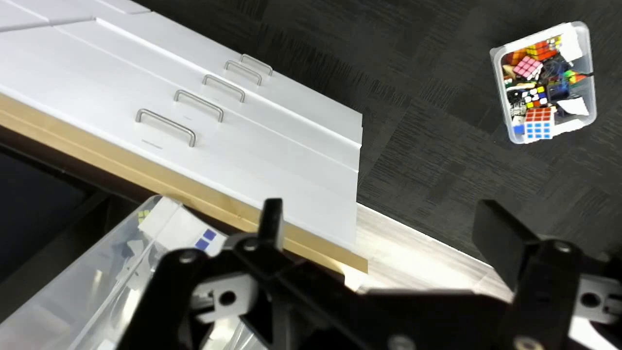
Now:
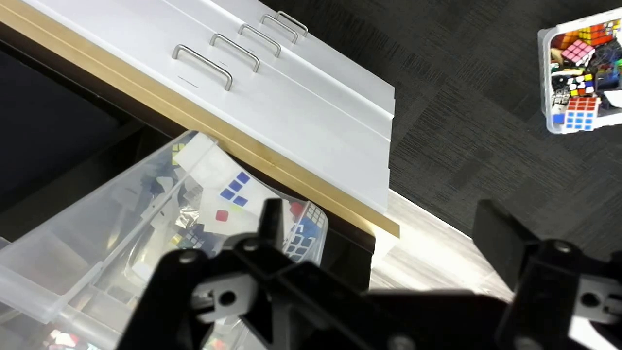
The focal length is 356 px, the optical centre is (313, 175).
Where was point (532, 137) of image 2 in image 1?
[499, 148]
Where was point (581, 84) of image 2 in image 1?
[535, 97]
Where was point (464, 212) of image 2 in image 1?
[446, 225]
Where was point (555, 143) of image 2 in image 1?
[522, 151]
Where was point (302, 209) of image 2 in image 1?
hidden
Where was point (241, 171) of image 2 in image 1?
[207, 228]
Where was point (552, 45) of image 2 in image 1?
[503, 63]
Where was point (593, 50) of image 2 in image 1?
[540, 65]
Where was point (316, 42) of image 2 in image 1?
[282, 79]
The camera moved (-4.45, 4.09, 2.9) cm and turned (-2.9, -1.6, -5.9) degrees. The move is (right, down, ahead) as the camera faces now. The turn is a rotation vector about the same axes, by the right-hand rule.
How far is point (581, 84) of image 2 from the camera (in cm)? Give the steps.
Same point in image 1: (535, 97)
Lens distortion: small
Without the rotation = (535, 97) rotated by (2.9, 1.6, 5.9) degrees = (560, 101)
Disparity in x = 560 − 581 = -21 px
Pixels from centre = 560 − 313 = 247 px
Depth = (focal length × move right − pixels from centre × move ahead) / disparity = (356 × (-4.45) − 247 × 2.9) / (-21) = (-1584.2 − 716.3) / (-21) = -2300.5 / (-21) = 109.5 cm
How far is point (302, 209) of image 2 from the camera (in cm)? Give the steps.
Same point in image 1: hidden, so can't triangulate
Depth by eye ≈ 48.2 cm
